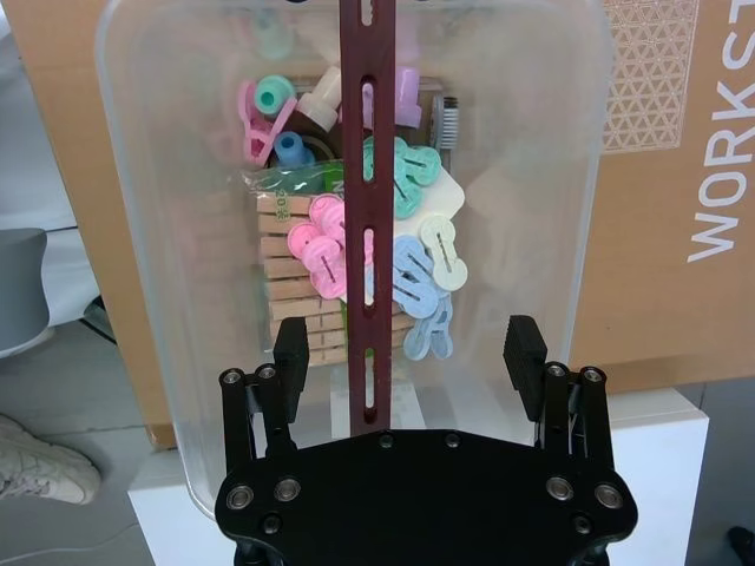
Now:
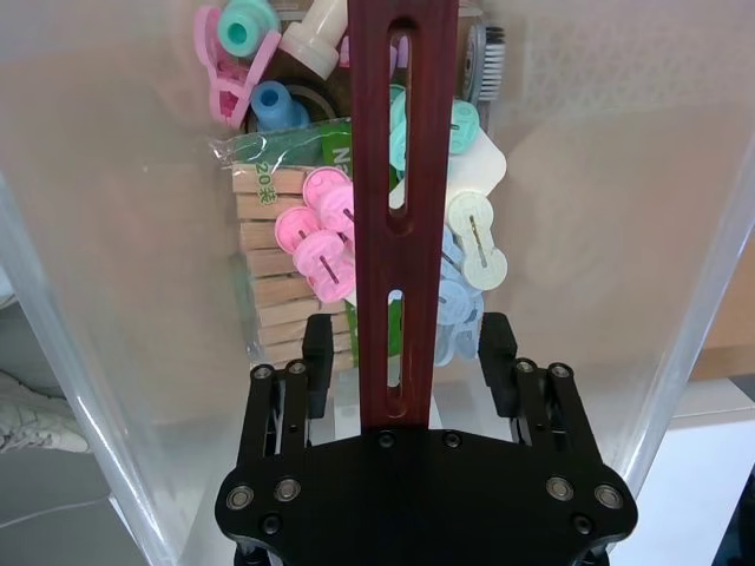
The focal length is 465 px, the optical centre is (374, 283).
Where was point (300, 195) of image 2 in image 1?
[307, 215]
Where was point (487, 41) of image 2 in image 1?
[445, 106]
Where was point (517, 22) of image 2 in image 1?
[467, 94]
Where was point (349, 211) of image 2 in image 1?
[344, 224]
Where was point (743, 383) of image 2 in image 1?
[685, 391]
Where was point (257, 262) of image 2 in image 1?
[272, 266]
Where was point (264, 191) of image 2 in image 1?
[281, 211]
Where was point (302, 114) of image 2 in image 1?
[310, 156]
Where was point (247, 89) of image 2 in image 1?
[271, 137]
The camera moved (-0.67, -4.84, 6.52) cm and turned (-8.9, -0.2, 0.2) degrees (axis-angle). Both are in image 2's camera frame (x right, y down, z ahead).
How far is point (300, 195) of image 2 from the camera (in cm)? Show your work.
Match in image 1: (307, 215)
Lens distortion: small
Without the rotation = (307, 215) rotated by (8.9, 0.2, -0.2) degrees = (306, 139)
Parallax in y = 139 - 195 = -56 px
Pixels from centre = 139 - 283 = -144 px
Depth = (focal length × move down - pixels from centre × move ahead) / parallax = (465 × (-4.84) - (-144) × 6.52) / (-56) = (-2250.6 - (-938.88)) / (-56) = -1311.72 / (-56) = 23.4 cm
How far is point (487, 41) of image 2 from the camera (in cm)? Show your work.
Match in image 1: (445, 106)
Lens distortion: small
Without the rotation = (445, 106) rotated by (8.9, 0.2, -0.2) degrees = (451, 17)
Parallax in x = 451 - 487 = -36 px
Pixels from centre = 451 - 374 = 77 px
Depth = (focal length × move right - pixels from centre × move ahead) / parallax = (465 × (-0.67) - 77 × 6.52) / (-36) = (-311.55 - 502.04) / (-36) = -813.59 / (-36) = 22.6 cm
